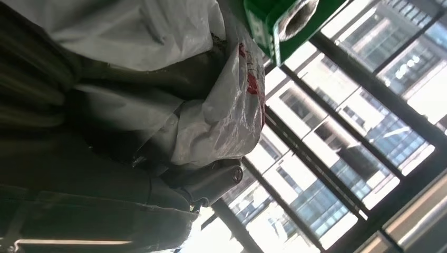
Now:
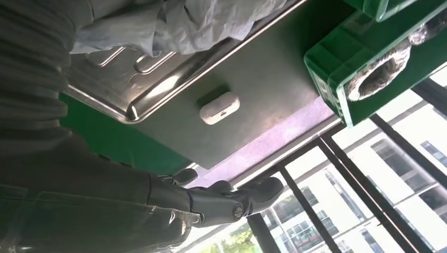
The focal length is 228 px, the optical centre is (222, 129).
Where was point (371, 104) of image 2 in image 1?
[293, 42]
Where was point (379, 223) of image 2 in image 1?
[293, 153]
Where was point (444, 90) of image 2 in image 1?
[330, 42]
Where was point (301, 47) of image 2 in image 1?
out of view
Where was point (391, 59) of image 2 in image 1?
[307, 3]
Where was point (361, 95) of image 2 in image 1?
[287, 34]
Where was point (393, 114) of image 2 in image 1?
[297, 63]
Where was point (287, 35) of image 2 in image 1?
out of view
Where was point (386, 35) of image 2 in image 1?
out of view
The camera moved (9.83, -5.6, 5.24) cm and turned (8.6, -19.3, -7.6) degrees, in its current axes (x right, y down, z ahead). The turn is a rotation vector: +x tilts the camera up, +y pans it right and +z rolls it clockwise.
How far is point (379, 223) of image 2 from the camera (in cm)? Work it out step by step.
Match in image 1: (293, 153)
Lens distortion: small
Corrected for the turn = (293, 153) rotated by (-8.6, 19.3, 7.6) degrees = (388, 214)
Parallax in x = 388 − 379 = 9 px, too small to triangulate
Depth ≈ 217.8 cm
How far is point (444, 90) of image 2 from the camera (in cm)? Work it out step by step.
Match in image 1: (330, 42)
Lens distortion: small
Corrected for the turn = (330, 42) rotated by (-8.6, 19.3, 7.6) degrees = (450, 86)
Parallax in x = 450 − 444 = 6 px, too small to triangulate
Depth ≈ 210.1 cm
